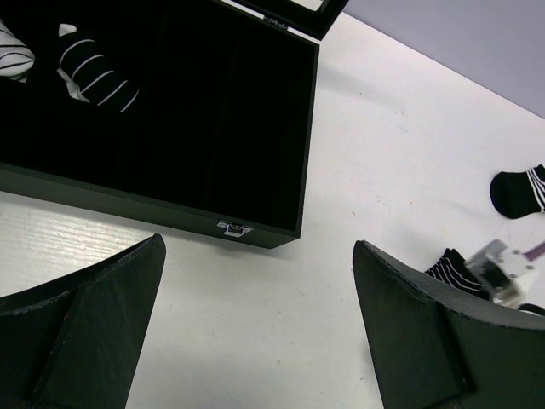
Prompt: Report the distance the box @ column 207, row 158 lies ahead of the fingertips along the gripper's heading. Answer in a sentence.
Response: The gripper's remaining advance to be level with the box @ column 207, row 158 is 0.193 m.

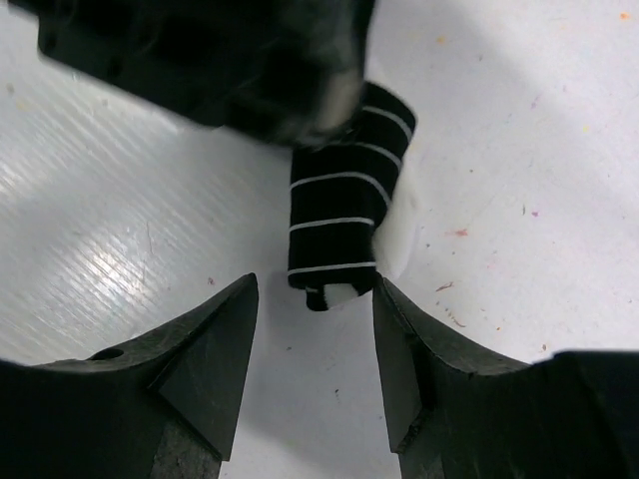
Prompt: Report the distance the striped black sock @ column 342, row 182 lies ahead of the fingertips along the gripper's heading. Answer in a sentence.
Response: The gripper's remaining advance to be level with the striped black sock @ column 342, row 182 is 0.026 m.

